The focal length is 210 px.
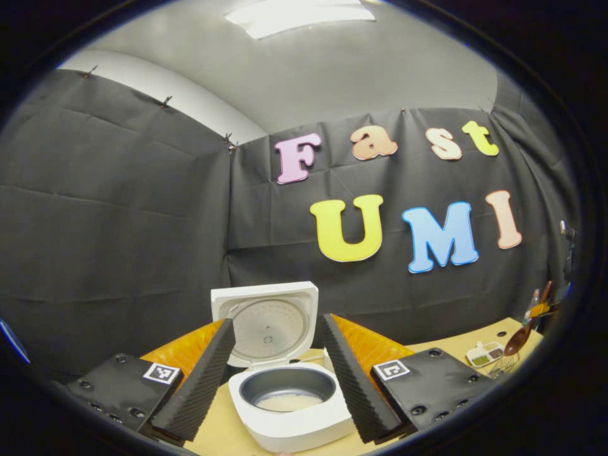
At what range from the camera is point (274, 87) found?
2001 mm

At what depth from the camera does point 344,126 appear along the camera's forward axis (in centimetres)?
109.2

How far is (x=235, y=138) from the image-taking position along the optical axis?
1533mm

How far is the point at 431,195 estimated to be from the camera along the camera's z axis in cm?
78.9

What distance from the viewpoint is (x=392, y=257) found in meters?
0.823

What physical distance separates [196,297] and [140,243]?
433 millimetres

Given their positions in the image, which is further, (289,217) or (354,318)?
(289,217)

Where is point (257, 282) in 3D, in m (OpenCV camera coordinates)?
(-0.247, 0.340, 1.041)

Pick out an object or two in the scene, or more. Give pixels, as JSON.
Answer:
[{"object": "wire chopstick holder", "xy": [502, 366]}, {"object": "white rice cooker", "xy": [288, 418]}]

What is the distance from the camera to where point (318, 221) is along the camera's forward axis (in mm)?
994

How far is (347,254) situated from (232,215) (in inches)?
30.19

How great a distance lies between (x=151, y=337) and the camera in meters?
0.563

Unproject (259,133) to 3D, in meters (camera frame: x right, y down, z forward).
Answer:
(-0.666, -1.763, 2.917)

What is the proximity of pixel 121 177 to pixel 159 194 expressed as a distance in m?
0.229

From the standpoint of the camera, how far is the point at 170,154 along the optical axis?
85.4 cm

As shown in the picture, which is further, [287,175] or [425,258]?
[287,175]

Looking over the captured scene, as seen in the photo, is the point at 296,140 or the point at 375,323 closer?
the point at 375,323

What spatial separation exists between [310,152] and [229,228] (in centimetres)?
73.0
